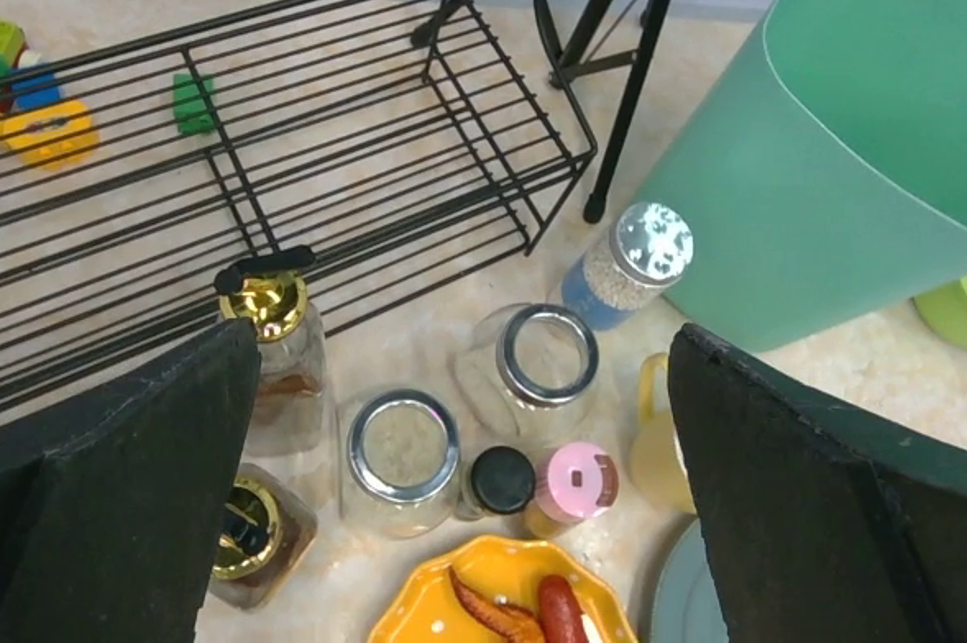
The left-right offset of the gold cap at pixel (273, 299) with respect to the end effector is 0.073 metres to the left.
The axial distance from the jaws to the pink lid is 0.094 metres.
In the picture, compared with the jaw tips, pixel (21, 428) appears lower.
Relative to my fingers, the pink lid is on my right.
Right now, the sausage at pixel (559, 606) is 0.396 metres from the gripper tips.
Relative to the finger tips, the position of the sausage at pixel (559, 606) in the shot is lower.
